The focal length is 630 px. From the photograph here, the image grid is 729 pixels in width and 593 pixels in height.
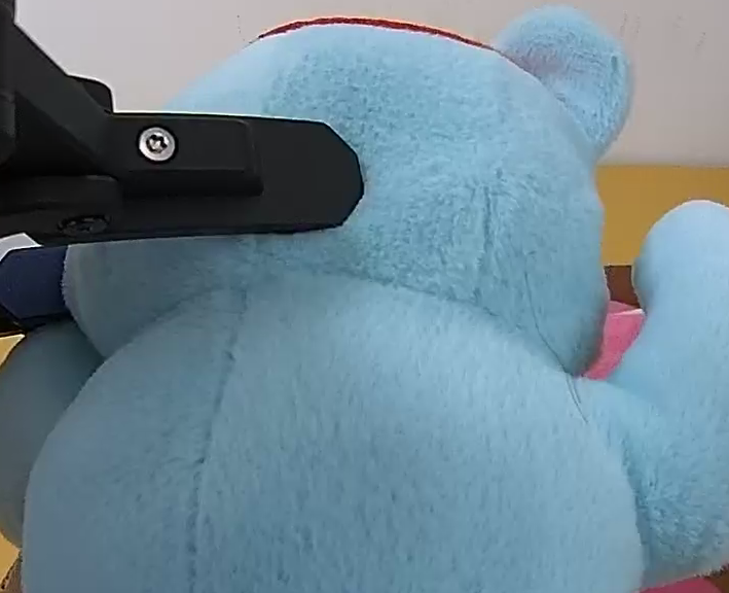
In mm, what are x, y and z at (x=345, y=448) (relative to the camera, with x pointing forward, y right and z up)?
(72, -2, -18)

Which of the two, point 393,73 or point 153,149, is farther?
point 393,73

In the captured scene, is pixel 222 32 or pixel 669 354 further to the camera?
pixel 222 32

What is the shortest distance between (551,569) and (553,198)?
2.11 inches

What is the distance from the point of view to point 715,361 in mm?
83

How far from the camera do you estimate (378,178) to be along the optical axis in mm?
91

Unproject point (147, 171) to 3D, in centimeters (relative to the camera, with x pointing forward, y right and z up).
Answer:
(7.3, -2.6, 1.6)

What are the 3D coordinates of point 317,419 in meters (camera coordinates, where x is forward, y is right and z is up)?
(0.074, -0.006, -0.015)

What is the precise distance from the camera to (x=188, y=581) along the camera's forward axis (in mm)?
67

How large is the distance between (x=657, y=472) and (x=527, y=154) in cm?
5.0

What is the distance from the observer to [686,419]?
0.264ft

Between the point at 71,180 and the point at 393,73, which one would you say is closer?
the point at 71,180

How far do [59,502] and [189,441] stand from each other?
23 mm

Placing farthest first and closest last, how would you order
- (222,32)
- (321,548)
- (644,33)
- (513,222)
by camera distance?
(222,32) > (644,33) > (513,222) > (321,548)

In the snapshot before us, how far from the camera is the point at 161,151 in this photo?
0.242 ft

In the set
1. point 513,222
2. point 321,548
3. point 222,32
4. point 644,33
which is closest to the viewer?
point 321,548

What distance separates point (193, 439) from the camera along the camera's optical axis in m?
0.074

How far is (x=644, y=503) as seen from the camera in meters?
0.080

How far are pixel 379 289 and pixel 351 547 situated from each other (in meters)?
0.035

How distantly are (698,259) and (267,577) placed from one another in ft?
0.267

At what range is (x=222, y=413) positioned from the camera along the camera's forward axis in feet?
0.247

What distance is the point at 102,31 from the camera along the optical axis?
0.795 metres
